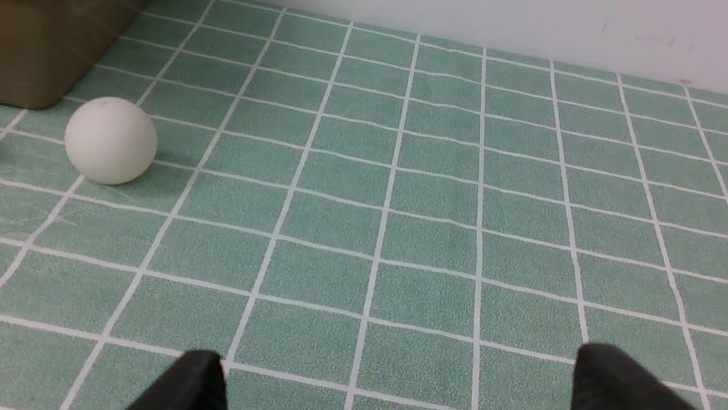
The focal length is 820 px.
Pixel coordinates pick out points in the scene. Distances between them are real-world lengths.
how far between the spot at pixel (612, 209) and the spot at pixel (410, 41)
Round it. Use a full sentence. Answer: distance from the spot at pixel (612, 209) to the spot at pixel (410, 41) is roughly 8 inches
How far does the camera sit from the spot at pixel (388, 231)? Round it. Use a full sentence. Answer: The picture puts the spot at pixel (388, 231) at a depth of 16 inches.
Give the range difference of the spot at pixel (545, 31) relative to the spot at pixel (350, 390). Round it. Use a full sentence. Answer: The spot at pixel (545, 31) is more remote from the camera than the spot at pixel (350, 390) by 10 inches.
